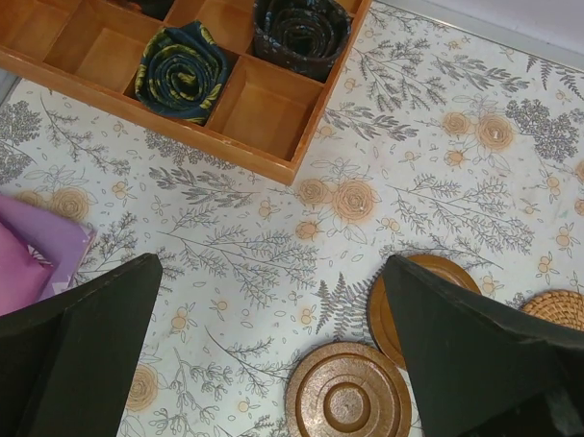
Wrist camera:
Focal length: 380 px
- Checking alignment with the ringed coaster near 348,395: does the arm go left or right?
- Right, I think.
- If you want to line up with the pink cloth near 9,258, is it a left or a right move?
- Left.
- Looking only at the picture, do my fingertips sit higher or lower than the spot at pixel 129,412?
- In the picture, the fingertips appear higher than the spot at pixel 129,412.
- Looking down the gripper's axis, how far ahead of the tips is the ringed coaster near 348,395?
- Roughly 0.7 cm ahead of the tips.
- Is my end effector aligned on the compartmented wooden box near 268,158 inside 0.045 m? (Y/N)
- N
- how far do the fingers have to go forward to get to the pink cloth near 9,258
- It's 8.4 cm.
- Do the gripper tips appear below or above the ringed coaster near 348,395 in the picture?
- In the picture, the gripper tips are above the ringed coaster near 348,395.
